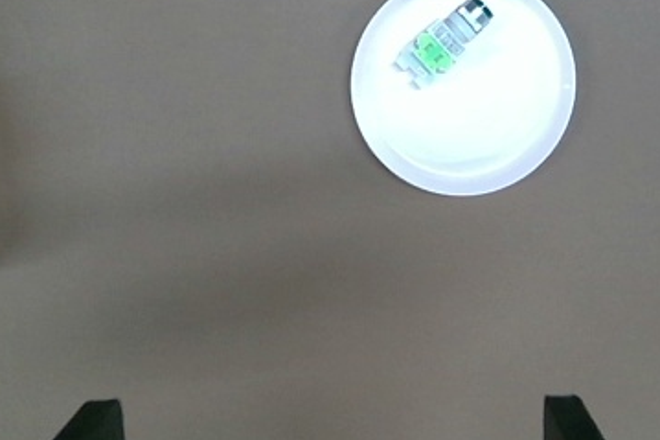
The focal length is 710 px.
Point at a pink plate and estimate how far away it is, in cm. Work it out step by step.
Location: (504, 140)
Edges: (350, 83), (576, 83)
Apparent size = 576 − 350 = 226 px
Physical size ≈ 18.6 cm
Depth = focal length × physical size ÷ apparent size = 710 × 18.6 ÷ 226 = 58.4 cm
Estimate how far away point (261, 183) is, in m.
0.618
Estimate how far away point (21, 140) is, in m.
0.616
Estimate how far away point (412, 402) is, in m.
0.648
